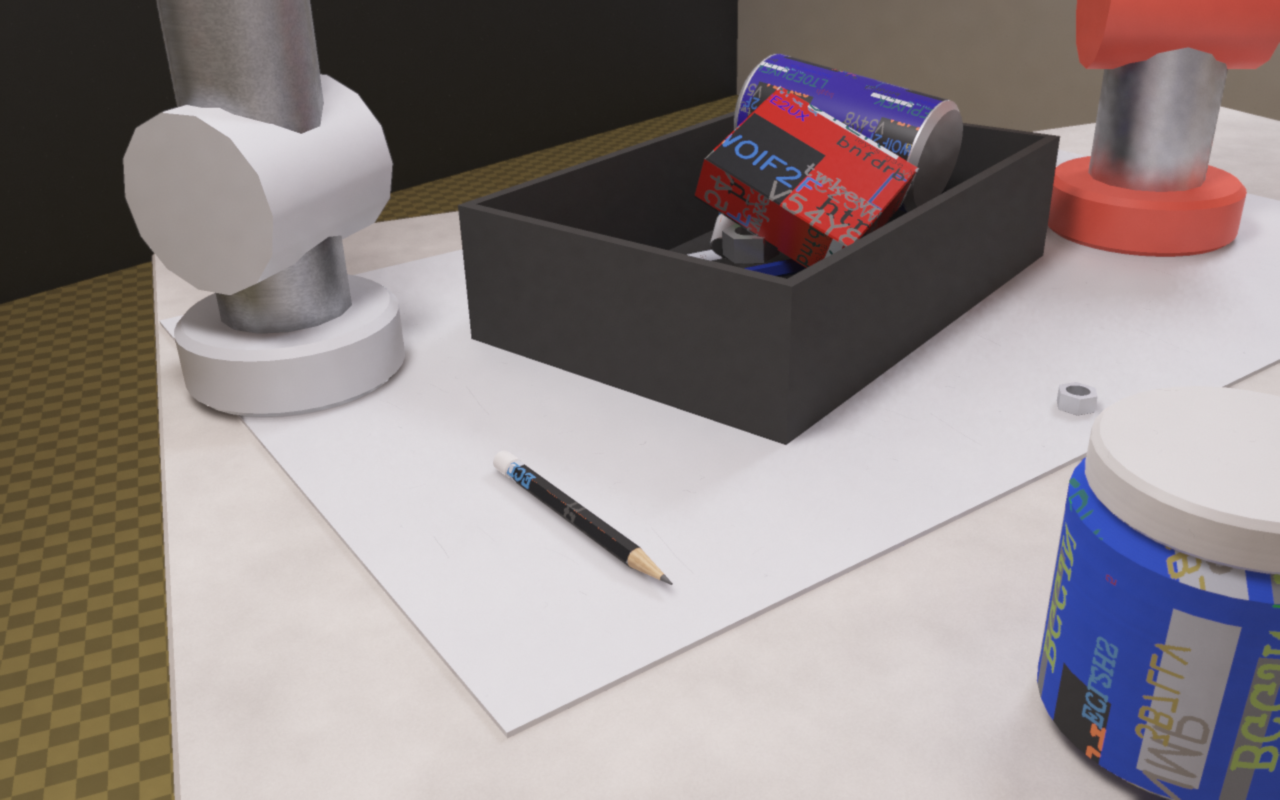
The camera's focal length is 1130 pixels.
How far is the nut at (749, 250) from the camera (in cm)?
58.7
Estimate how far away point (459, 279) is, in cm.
69.6
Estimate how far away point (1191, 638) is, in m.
0.290
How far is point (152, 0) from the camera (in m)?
2.815
